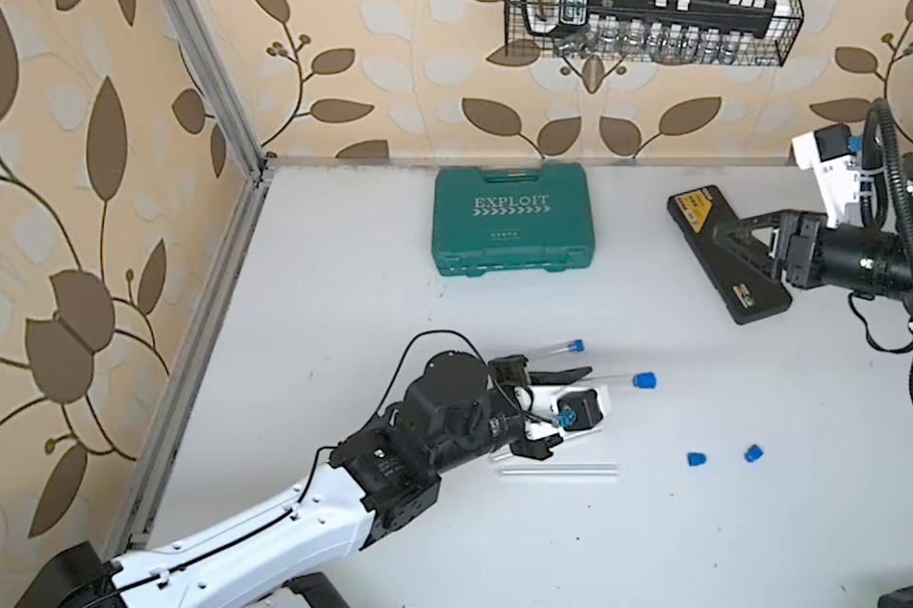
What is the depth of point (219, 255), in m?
1.17
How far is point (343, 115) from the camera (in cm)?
119.5
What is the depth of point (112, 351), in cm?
88.9
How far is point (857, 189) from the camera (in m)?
0.62
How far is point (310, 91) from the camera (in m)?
1.15
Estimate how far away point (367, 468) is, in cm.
59.5
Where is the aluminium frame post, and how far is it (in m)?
(190, 1), 1.020 m
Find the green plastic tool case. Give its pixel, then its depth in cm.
(489, 217), 108.9 cm
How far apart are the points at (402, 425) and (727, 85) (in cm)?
78.0
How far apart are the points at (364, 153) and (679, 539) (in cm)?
80.8
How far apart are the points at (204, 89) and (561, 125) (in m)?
0.57
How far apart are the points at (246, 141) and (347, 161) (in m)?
0.17
